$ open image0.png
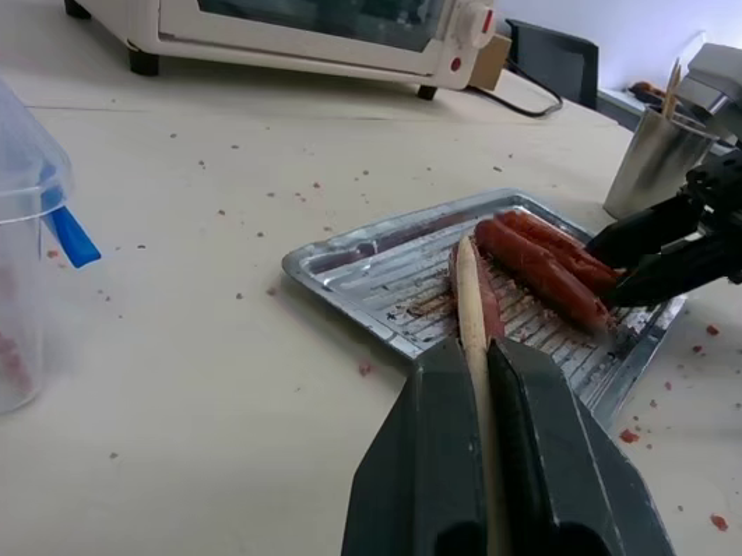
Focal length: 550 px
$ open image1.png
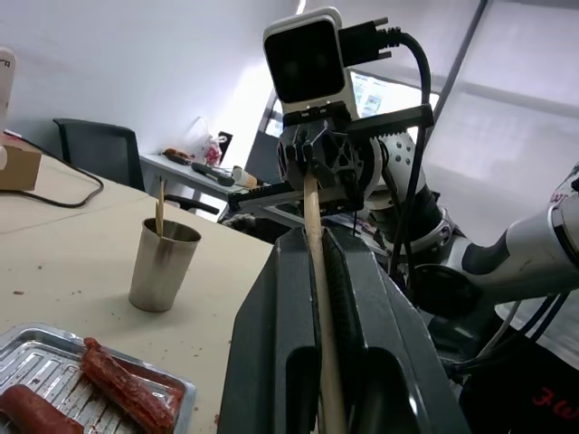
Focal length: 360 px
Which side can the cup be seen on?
Left.
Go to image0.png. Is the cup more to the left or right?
Right.
